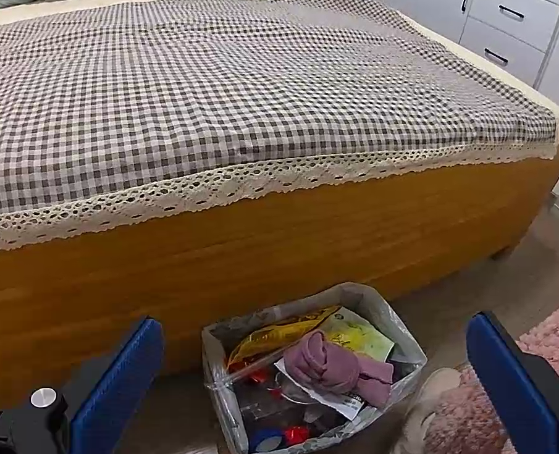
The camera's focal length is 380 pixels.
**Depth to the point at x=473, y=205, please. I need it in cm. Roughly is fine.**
Estimated at 60cm.

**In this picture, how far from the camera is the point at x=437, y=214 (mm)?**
Depth: 560mm.

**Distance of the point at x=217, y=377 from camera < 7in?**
No.

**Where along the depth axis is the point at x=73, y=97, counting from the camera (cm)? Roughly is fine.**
About 36cm from the camera.

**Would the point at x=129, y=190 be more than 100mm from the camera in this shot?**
Yes.

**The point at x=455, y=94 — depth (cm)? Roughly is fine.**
Estimated at 56cm.

